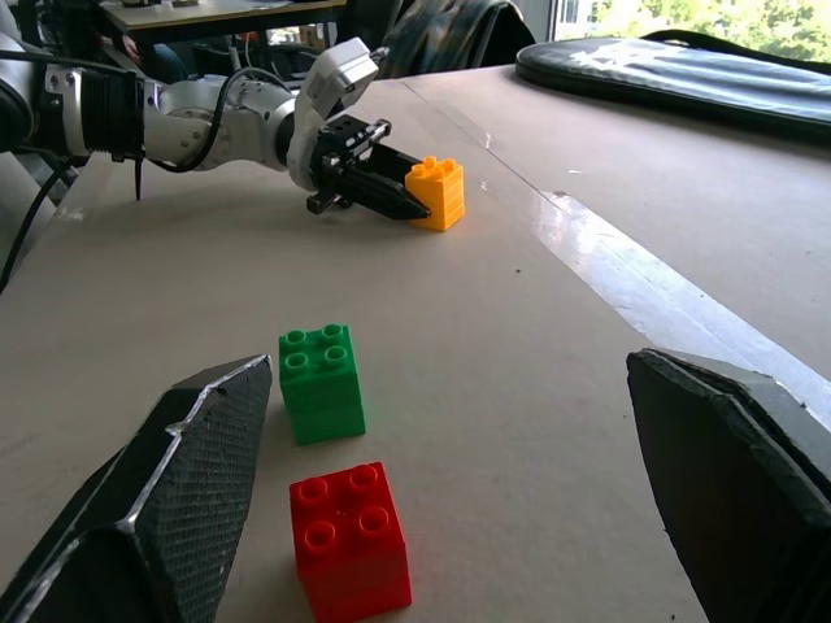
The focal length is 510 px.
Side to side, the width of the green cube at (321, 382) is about 30 millimeters.
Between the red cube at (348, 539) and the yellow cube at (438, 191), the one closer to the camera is the red cube.
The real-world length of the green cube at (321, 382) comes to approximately 48 millimeters.
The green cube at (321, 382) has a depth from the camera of 203 millimeters.
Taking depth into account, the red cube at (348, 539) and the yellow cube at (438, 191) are 254 millimeters apart.
